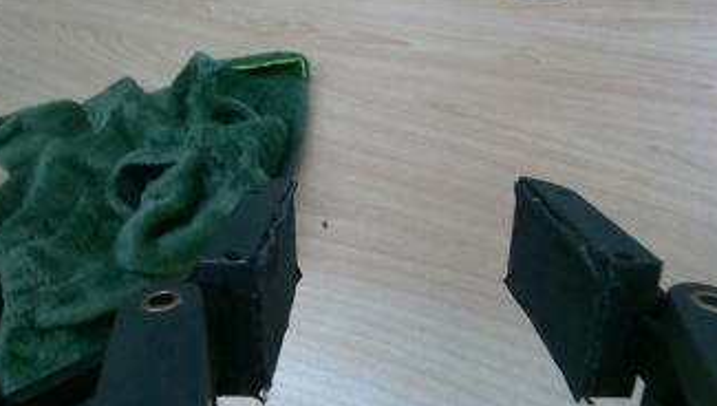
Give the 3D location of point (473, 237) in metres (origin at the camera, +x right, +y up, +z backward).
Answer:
(0.051, -0.015, -0.214)

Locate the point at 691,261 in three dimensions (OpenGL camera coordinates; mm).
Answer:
(135, -24, -192)

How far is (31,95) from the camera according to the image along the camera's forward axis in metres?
0.333

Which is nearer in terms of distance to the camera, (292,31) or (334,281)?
(334,281)

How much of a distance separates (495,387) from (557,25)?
0.240 m

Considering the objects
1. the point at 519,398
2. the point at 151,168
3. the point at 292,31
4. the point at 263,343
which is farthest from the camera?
the point at 292,31

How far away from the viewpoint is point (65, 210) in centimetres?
23.0

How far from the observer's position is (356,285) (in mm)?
206

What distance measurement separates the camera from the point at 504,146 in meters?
0.245

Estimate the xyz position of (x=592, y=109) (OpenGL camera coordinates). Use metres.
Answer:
(0.126, 0.050, -0.254)

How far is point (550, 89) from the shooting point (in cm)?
26.8

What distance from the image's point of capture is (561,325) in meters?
0.082

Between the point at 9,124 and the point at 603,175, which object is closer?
the point at 603,175

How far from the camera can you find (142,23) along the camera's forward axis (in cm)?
38.1

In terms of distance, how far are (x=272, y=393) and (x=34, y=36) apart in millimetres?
378

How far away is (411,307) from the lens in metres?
0.197

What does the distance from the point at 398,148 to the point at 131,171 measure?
133 millimetres

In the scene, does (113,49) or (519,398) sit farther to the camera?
(113,49)

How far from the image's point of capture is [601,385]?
7.4cm

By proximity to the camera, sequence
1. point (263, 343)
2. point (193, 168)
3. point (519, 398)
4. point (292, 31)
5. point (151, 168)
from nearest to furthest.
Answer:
point (263, 343)
point (519, 398)
point (193, 168)
point (151, 168)
point (292, 31)

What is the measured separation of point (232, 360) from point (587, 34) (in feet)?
1.000

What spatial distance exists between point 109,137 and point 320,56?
5.52 inches

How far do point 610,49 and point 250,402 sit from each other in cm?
27.4
